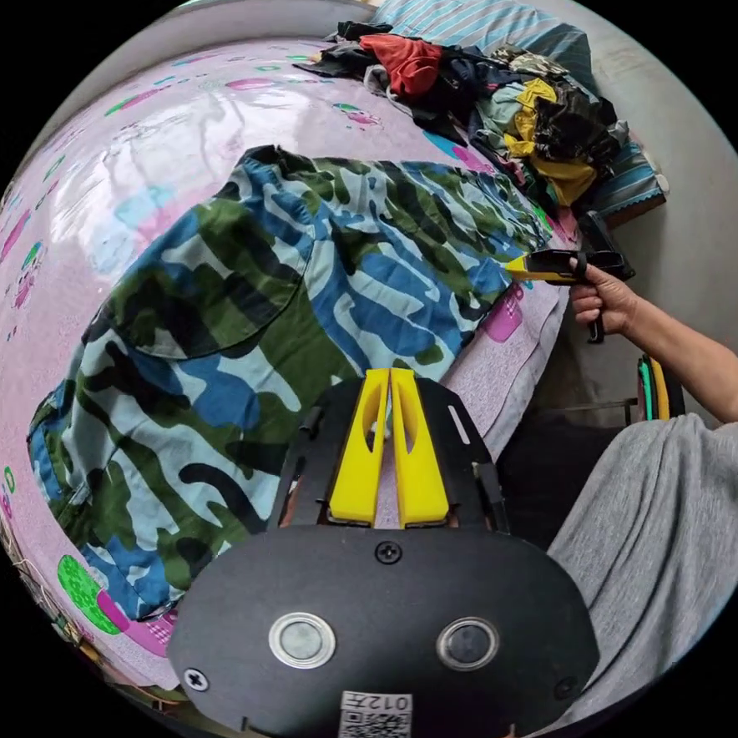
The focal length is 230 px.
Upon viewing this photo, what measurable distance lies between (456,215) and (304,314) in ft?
1.06

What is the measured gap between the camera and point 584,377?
6.923 ft

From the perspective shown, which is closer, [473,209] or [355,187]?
[355,187]

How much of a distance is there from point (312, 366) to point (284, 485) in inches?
6.37

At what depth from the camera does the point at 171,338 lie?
16.7 centimetres

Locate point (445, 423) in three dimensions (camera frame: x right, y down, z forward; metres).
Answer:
(0.030, 0.022, 0.088)

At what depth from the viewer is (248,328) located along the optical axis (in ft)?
0.68

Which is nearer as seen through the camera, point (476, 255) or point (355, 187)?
point (355, 187)

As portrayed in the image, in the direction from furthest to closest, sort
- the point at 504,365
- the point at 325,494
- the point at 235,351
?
1. the point at 504,365
2. the point at 235,351
3. the point at 325,494

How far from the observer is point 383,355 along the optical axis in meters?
0.25

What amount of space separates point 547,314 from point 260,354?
1.774ft

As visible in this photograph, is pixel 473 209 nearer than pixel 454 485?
No

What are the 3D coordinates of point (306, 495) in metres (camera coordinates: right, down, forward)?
(-0.019, 0.038, 0.064)

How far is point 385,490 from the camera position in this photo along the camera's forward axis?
0.22 metres

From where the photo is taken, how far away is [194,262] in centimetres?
17.3

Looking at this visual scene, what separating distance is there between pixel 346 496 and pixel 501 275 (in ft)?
1.33

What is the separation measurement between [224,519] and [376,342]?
231 millimetres

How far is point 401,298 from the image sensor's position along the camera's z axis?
0.26 m

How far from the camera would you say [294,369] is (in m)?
0.22

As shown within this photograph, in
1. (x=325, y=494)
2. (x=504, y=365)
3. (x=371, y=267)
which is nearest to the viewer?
(x=325, y=494)

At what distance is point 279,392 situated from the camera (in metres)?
0.21

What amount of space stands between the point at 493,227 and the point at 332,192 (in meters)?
0.33

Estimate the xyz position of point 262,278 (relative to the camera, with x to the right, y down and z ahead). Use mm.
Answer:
(-108, -91, 215)
